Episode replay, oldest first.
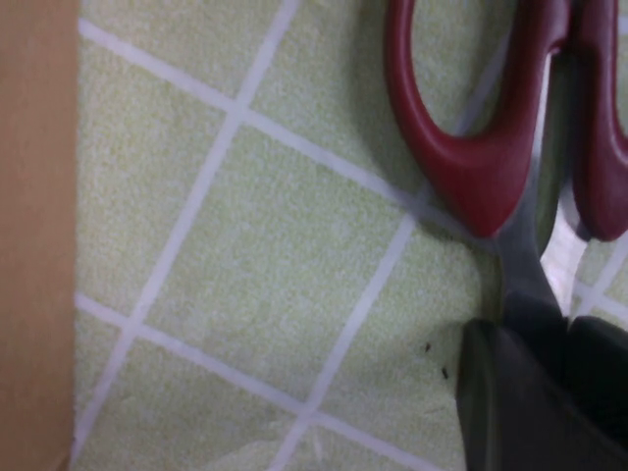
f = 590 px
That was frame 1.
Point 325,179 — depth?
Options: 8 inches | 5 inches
5 inches
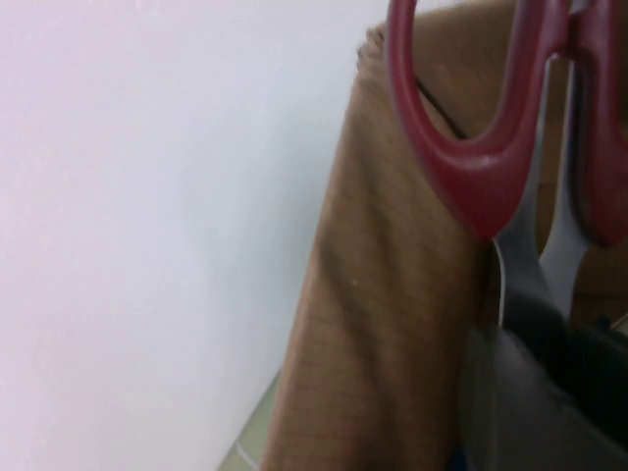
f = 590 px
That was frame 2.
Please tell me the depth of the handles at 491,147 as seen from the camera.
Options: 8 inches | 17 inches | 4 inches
4 inches
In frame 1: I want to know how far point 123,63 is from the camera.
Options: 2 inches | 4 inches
4 inches
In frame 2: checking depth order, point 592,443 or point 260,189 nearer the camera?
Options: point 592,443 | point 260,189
point 592,443
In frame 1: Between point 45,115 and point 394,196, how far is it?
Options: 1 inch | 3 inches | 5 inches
3 inches
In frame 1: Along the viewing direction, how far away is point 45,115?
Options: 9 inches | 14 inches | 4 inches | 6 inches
4 inches
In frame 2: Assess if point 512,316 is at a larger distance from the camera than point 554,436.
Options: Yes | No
Yes
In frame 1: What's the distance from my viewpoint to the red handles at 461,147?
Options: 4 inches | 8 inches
4 inches
